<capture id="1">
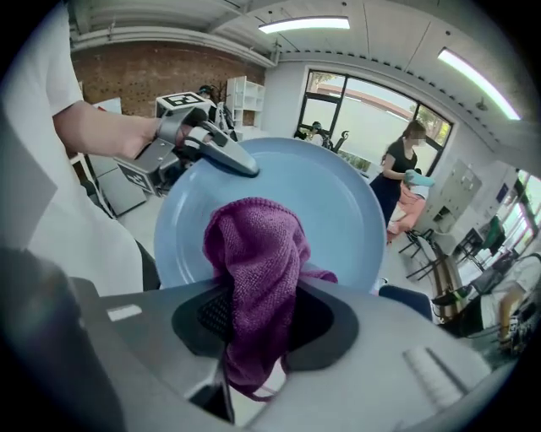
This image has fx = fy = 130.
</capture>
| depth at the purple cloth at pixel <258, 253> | 9 cm |
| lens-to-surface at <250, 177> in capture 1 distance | 18 cm |
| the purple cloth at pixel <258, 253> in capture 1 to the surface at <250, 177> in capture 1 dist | 12 cm |
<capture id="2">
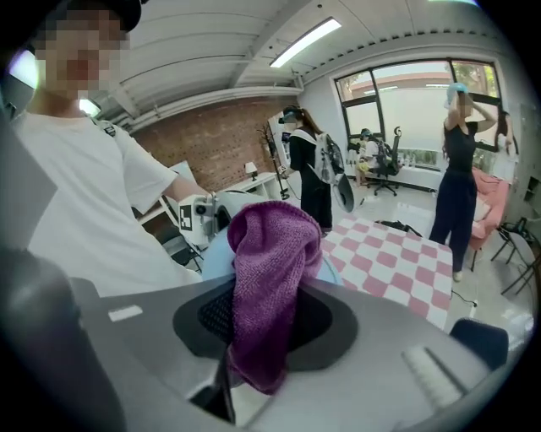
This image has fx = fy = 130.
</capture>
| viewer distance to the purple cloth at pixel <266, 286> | 8 cm |
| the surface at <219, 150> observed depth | 255 cm |
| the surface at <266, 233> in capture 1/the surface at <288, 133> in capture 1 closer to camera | the surface at <266, 233> in capture 1 |
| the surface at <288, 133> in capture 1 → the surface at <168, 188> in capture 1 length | 389 cm |
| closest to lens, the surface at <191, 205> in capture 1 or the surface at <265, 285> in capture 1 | the surface at <265, 285> in capture 1 |
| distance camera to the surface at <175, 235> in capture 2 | 168 cm |
